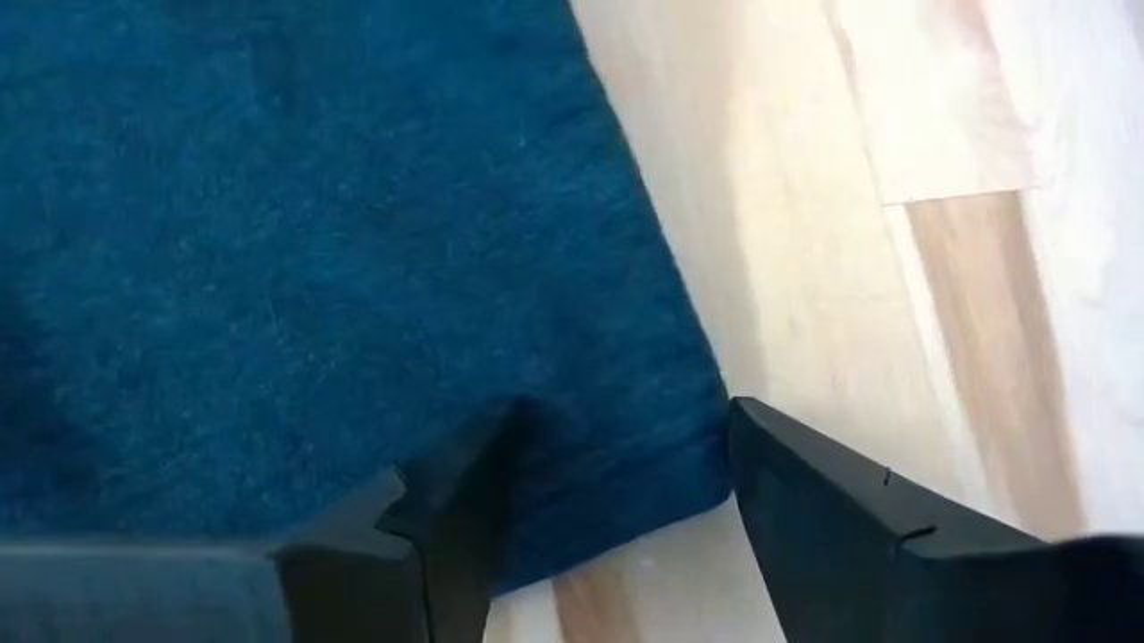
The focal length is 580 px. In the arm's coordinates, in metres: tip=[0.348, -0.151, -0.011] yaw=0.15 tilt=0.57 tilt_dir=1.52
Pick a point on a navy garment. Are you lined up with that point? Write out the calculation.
Navy garment: at (331, 242)
Going straight down, the gripper lands at: (629, 427)
Offset right in the picture ≈ -0.056 m
Offset up in the picture ≈ 0.035 m
Picture right, in the arm's axes = (cos(yaw), sin(yaw)) = (cos(0.15), sin(0.15)) = (0.989, 0.149)
Picture up, in the arm's axes = (-sin(yaw), cos(yaw)) = (-0.149, 0.989)
Move = offset right × picture right + offset up × picture up = -0.056 × (0.989, 0.149) + 0.035 × (-0.149, 0.989) = (-0.061, 0.026) m
Goal = tip + move = (0.348, -0.151) + (-0.061, 0.026) = (0.287, -0.125) m
Length of the move = √((-0.061)² + 0.026²) = 0.066 m
Lined up (within 0.02 m)? 0.066 ≥ 0.02, so no
